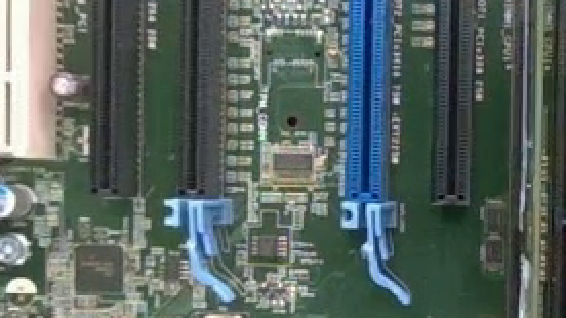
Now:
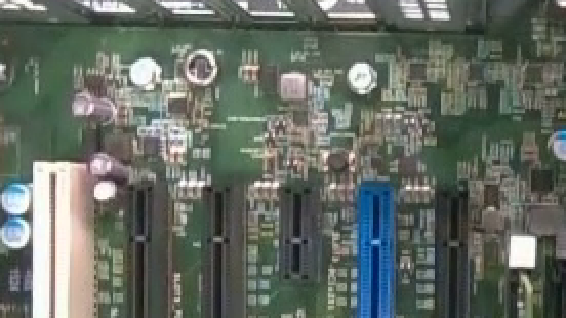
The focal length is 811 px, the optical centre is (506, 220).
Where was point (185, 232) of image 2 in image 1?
out of view
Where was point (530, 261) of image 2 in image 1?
out of view
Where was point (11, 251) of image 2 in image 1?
out of view
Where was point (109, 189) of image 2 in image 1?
out of view
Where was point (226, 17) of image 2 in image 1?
out of view
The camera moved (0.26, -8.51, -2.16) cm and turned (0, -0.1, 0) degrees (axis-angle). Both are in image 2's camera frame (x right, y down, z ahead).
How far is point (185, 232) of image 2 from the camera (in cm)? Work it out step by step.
Match in image 1: out of view, so can't triangulate
Estimated depth ≈ 21.9 cm
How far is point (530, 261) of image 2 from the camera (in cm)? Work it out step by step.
Match in image 1: out of view, so can't triangulate
Estimated depth ≈ 20.4 cm
